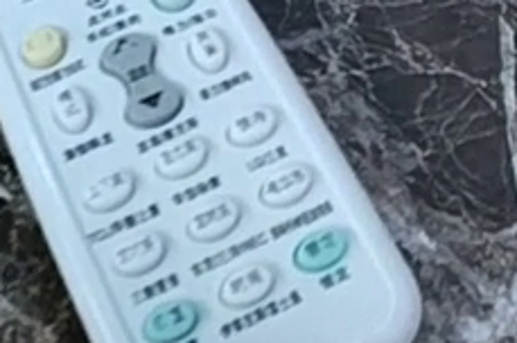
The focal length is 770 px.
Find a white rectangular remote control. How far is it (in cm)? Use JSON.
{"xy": [238, 278], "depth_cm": 11.4}
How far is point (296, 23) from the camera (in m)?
0.157
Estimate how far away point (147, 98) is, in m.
0.126
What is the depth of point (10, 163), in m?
0.149
